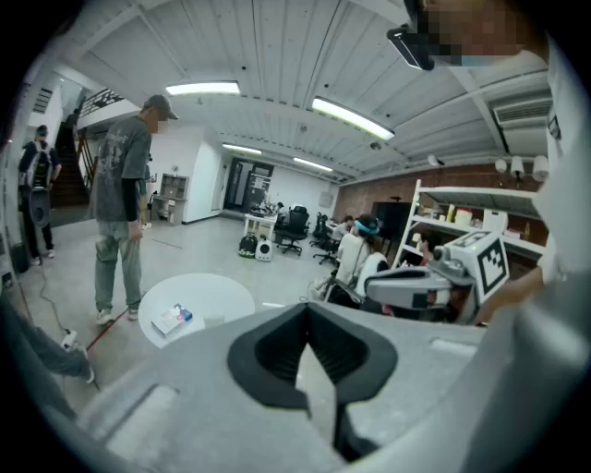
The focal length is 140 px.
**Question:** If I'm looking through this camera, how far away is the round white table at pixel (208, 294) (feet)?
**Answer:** roughly 2.0 feet

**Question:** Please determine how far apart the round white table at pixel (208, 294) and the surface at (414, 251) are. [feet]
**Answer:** roughly 7.7 feet

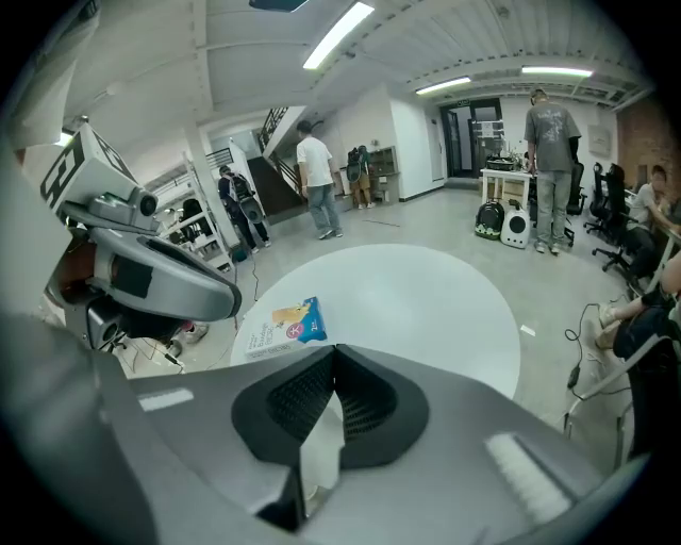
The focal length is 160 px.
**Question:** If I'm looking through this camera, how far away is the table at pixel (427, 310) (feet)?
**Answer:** roughly 0.9 feet

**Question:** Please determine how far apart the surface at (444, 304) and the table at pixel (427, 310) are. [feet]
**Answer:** roughly 0.1 feet

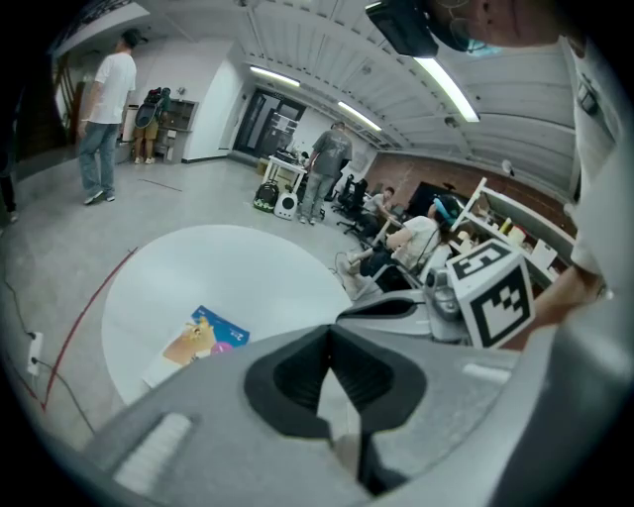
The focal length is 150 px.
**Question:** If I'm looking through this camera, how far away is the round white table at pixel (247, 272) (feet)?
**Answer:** roughly 1.0 feet

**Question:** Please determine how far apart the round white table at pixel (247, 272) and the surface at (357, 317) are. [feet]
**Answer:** roughly 0.9 feet

